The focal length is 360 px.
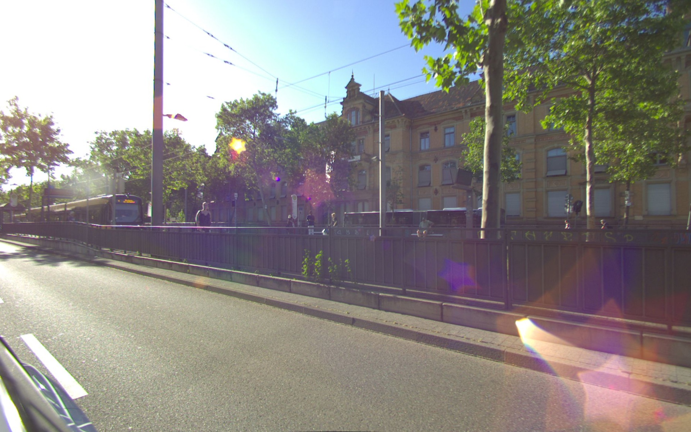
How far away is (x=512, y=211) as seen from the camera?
3749 cm

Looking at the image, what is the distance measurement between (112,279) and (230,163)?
33.5 metres

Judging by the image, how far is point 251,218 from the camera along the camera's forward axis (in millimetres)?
68611

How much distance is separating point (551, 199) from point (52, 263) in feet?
126

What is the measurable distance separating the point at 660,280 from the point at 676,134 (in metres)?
20.0

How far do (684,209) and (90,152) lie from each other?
3532 inches

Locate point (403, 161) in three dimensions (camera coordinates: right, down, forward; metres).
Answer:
(7.77, -6.32, 44.24)

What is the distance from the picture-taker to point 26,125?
98.5 ft

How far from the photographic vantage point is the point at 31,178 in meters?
28.9

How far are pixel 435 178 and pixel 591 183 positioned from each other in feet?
51.4

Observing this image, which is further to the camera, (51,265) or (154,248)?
(51,265)

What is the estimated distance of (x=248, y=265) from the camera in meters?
7.68

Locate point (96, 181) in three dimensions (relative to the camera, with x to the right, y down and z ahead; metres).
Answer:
(-49.71, -6.57, 73.37)

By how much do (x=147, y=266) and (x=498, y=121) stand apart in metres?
10.2

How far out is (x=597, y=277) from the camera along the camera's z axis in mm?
3648

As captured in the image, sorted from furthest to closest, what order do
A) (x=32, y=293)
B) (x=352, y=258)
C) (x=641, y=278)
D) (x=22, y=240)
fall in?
1. (x=22, y=240)
2. (x=32, y=293)
3. (x=352, y=258)
4. (x=641, y=278)

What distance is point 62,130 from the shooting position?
31.3m

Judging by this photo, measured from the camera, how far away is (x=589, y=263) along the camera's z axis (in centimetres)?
367

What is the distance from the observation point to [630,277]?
3.50 metres

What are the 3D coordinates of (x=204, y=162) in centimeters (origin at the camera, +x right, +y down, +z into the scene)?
(-1976, -740, 5226)

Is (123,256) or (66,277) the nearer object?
(66,277)

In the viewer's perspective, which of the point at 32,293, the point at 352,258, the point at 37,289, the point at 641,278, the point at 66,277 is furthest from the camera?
the point at 66,277

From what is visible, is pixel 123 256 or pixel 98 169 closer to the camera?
pixel 123 256
